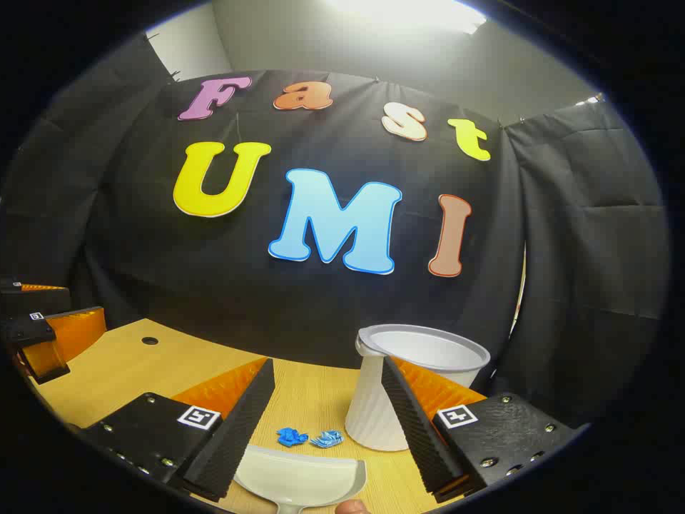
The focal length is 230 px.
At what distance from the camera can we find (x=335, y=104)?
63.3cm

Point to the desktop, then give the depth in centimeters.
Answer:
(155,364), 34.6 centimeters

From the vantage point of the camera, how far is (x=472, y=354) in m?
0.299

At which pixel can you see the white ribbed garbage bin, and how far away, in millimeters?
(374,410), 279 millimeters

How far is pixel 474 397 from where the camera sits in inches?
3.15

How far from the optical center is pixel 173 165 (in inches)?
22.26

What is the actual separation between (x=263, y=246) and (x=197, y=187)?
1.045 feet

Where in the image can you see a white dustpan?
[301,475]

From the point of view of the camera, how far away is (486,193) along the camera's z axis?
2.323 feet

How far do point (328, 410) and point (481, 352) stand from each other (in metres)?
0.347

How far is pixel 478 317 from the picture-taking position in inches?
27.68

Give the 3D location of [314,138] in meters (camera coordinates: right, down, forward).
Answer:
(-0.082, -0.423, 0.627)

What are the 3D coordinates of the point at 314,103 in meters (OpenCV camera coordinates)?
(-0.086, -0.607, 0.624)

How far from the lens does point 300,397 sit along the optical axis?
425mm

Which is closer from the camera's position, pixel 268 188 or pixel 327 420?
pixel 327 420

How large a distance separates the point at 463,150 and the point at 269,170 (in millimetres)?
708

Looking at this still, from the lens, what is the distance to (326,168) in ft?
2.080

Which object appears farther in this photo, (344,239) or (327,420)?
(344,239)

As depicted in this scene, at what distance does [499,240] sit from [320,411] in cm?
84.4
